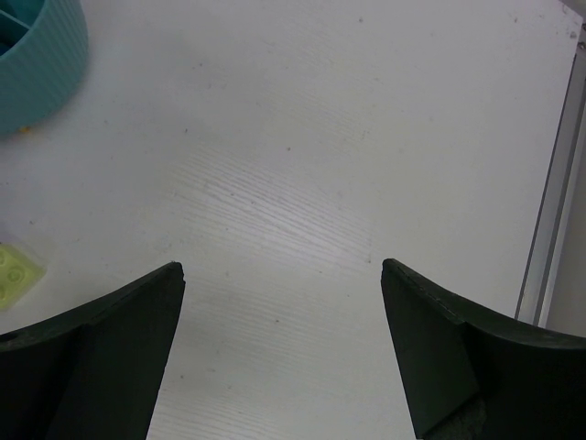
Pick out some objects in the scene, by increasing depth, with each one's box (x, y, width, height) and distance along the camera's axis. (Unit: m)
- teal ribbed plastic container: [0, 0, 88, 135]; 0.196 m
- yellow-green toy block: [0, 244, 44, 66]; 0.236 m

